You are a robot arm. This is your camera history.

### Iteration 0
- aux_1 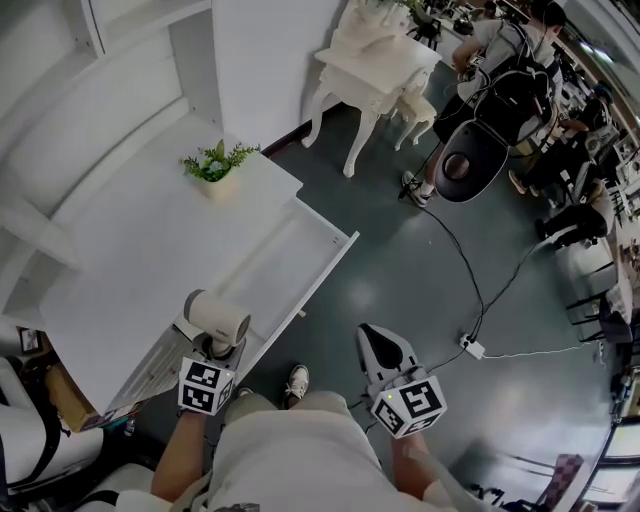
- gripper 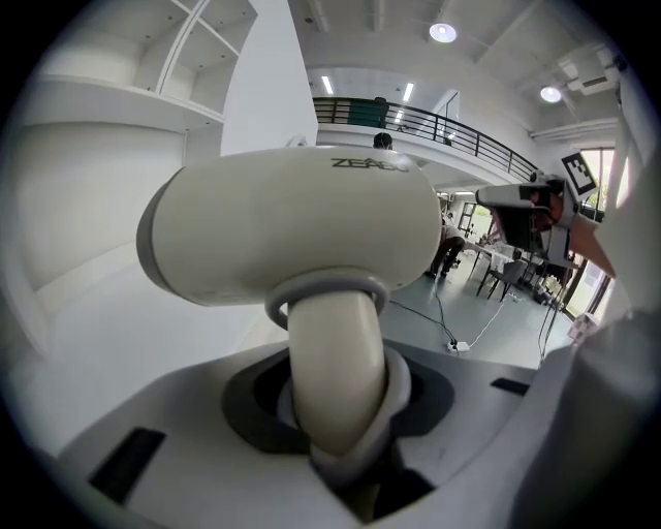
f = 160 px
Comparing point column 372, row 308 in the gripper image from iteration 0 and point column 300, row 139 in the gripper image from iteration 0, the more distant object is point column 300, row 139 in the gripper image from iteration 0.
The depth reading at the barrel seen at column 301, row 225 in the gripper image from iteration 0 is 6.7 cm.

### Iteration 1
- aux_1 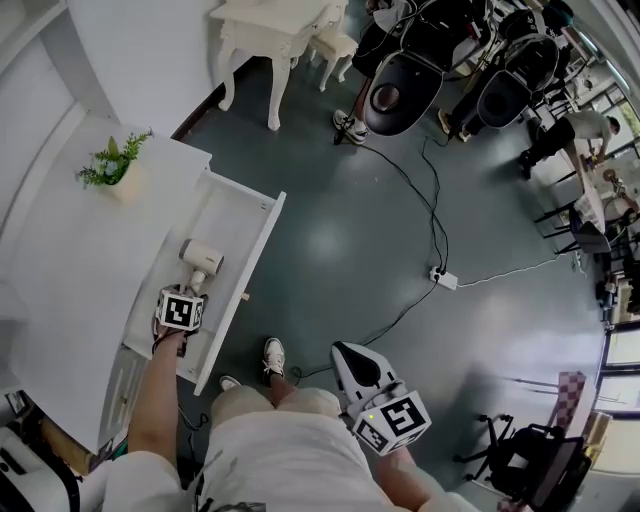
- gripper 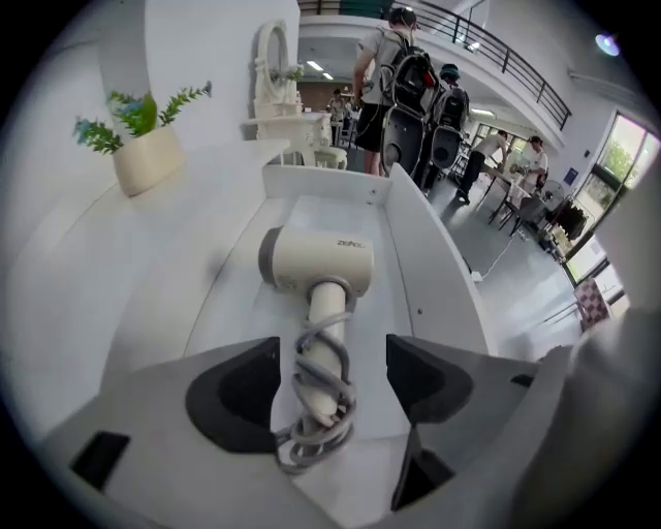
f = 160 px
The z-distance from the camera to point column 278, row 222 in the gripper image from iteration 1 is 29.4 cm.
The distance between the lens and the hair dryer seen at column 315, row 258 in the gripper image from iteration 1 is 14.6 cm.
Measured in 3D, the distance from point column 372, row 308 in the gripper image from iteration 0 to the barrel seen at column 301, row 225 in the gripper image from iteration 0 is 5.5 cm.
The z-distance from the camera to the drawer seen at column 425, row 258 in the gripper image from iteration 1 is 17.7 cm.
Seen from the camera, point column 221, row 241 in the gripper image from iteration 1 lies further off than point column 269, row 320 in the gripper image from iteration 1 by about 4.2 cm.
